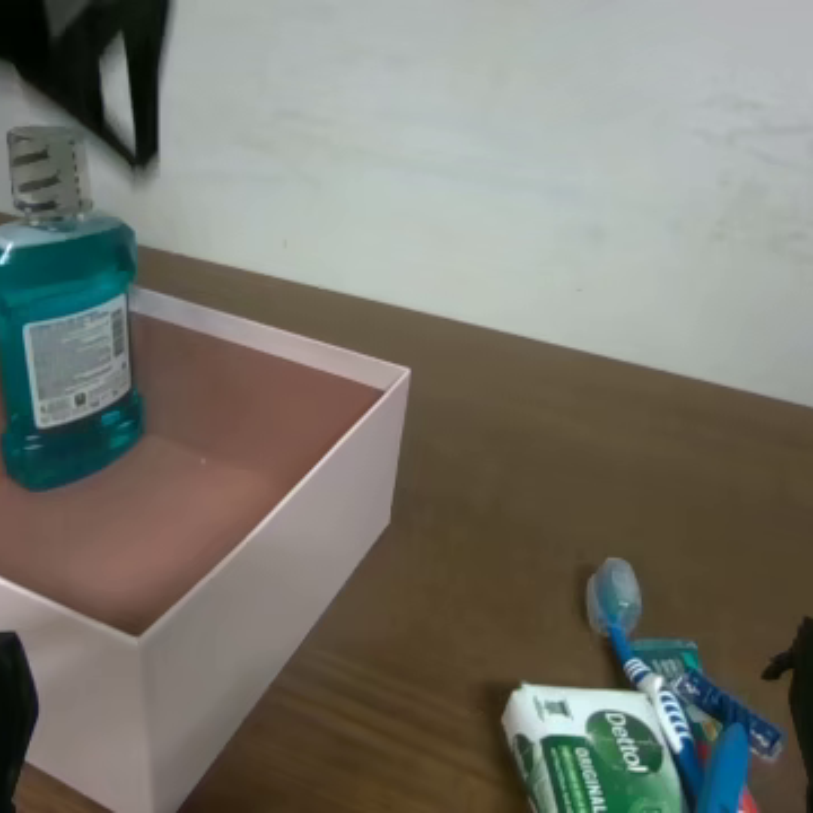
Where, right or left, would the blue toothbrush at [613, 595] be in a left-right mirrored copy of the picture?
left
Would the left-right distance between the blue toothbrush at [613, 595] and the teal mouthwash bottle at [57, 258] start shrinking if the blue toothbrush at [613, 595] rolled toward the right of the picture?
no
